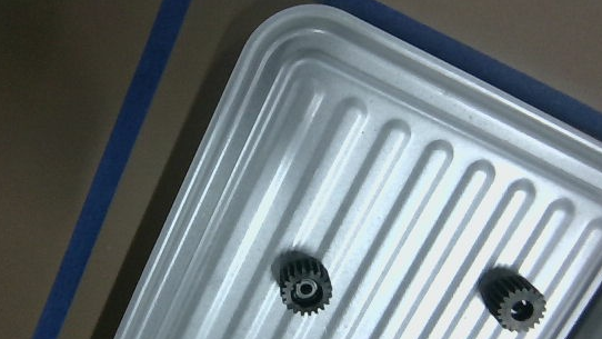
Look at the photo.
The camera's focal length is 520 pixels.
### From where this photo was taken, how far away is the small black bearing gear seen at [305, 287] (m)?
0.219 m

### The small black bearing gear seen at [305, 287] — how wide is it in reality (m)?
0.020 m

